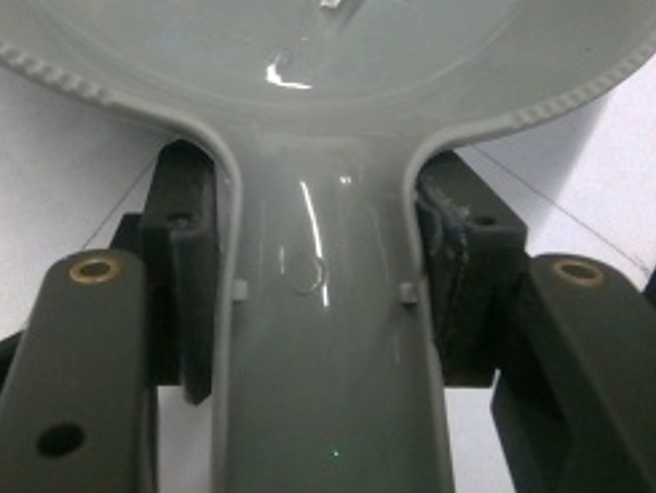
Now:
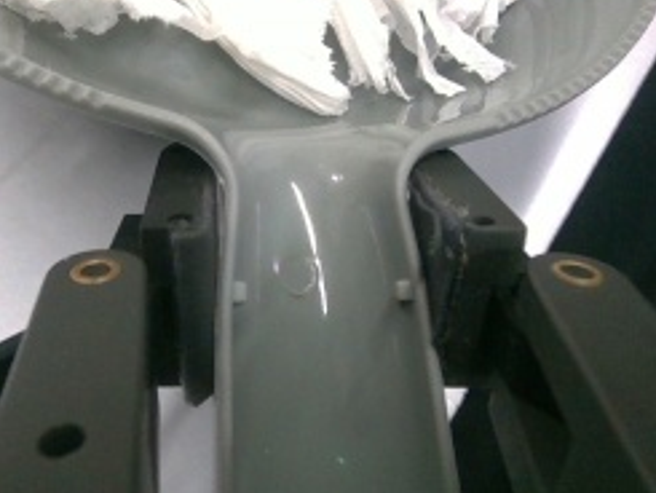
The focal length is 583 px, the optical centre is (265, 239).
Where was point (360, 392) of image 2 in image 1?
moved
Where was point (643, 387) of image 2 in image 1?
on the gripper
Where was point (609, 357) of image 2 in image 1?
on the gripper
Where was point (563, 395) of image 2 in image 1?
on the gripper
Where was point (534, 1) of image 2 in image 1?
out of view
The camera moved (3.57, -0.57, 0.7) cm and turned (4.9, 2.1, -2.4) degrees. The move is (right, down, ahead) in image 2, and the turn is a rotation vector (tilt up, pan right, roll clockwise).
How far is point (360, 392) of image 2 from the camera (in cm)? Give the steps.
Match in image 1: it moved, so can't triangulate
Depth by eye ≈ 8.5 cm
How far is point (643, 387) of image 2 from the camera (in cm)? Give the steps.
Match in image 1: it moves with the camera, so can't triangulate
Depth by eye ≈ 6.0 cm
